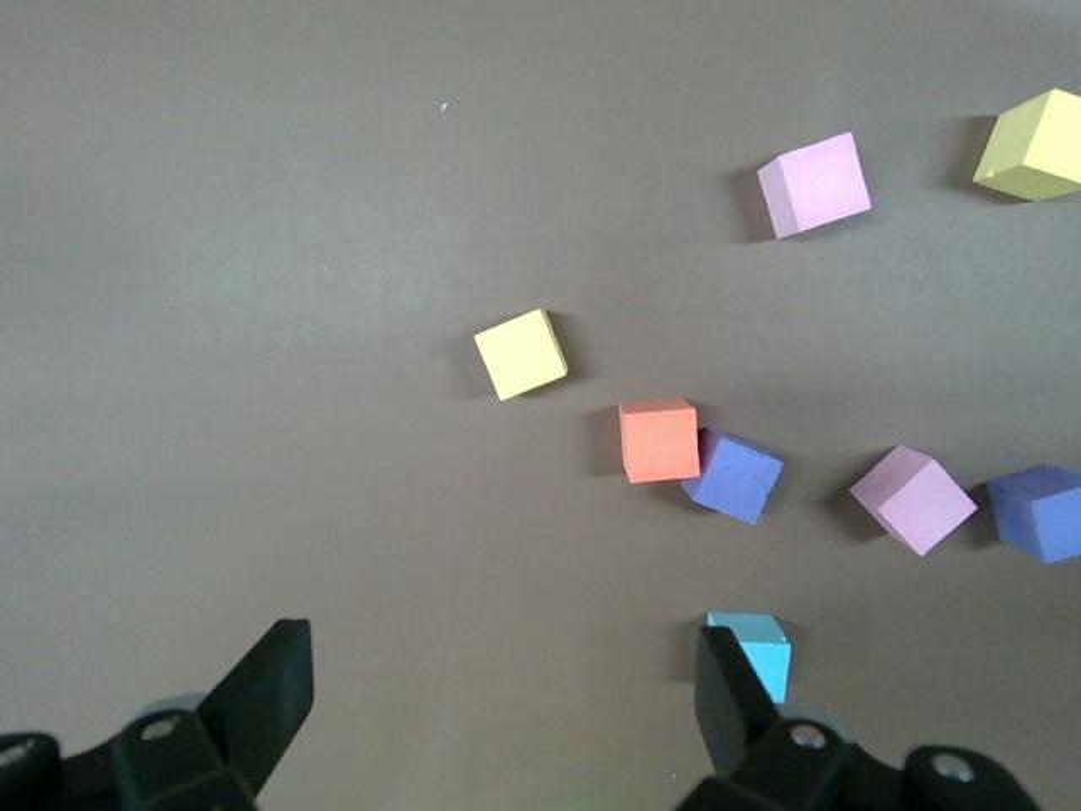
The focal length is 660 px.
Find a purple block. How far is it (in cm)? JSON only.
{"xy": [1037, 502], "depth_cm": 54.9}
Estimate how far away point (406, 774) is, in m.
0.68
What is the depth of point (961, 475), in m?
0.61
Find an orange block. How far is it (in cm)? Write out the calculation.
Pixel: (659, 429)
Opposite edges: (621, 443), (697, 438)
Size in the image = √((697 - 621)² + (443 - 438)²) = 76 px
True size ≈ 6.4 cm
Depth = focal length · true size / size in the image = 660 · 6.4 / 76 = 55.6 cm
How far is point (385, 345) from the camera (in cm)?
61.2
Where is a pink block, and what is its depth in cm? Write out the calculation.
Pixel: (909, 494)
Opposite edges: (885, 526), (944, 470)
Size in the image = √((944 - 885)² + (526 - 470)²) = 81 px
True size ≈ 6.7 cm
Depth = focal length · true size / size in the image = 660 · 6.7 / 81 = 54.6 cm
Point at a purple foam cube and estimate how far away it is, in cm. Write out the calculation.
Pixel: (813, 186)
Opposite edges: (802, 148), (826, 222)
Size in the image = √((826 - 802)² + (222 - 148)²) = 78 px
True size ≈ 6.1 cm
Depth = focal length · true size / size in the image = 660 · 6.1 / 78 = 51.6 cm
